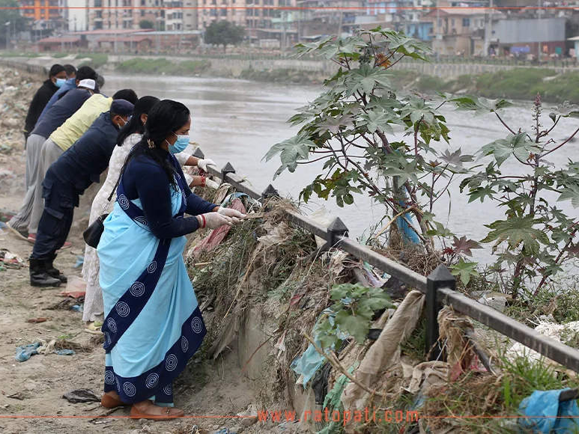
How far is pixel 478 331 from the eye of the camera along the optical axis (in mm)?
3119

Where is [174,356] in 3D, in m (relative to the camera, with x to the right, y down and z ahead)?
(-0.53, 0.65, 4.05)

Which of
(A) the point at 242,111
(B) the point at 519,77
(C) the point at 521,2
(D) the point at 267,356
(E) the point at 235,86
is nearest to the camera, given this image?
(D) the point at 267,356

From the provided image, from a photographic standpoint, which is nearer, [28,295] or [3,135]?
[28,295]

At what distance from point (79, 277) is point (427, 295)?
417 centimetres

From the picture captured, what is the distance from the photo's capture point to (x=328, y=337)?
3044 mm

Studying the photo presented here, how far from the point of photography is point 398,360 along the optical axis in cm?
296

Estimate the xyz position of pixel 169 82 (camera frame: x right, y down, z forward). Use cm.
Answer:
(-733, -824, 5380)

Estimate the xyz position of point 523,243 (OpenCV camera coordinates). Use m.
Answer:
(1.15, 0.13, 4.22)

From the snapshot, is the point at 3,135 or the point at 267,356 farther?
the point at 3,135

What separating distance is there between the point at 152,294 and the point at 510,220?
1697 millimetres

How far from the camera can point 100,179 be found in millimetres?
8924

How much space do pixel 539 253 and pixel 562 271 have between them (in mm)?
274

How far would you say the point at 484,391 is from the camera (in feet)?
8.44

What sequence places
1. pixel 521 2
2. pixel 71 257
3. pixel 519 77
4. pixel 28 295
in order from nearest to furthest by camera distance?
1. pixel 28 295
2. pixel 71 257
3. pixel 519 77
4. pixel 521 2

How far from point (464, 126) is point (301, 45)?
58.2ft

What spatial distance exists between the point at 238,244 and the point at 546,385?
2442 mm

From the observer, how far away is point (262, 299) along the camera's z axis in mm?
4354

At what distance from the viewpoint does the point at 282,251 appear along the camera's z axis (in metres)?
4.37

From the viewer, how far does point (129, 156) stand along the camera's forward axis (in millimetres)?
3865

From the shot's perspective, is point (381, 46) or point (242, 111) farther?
point (242, 111)

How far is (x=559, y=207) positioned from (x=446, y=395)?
27.9ft

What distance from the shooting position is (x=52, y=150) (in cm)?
723
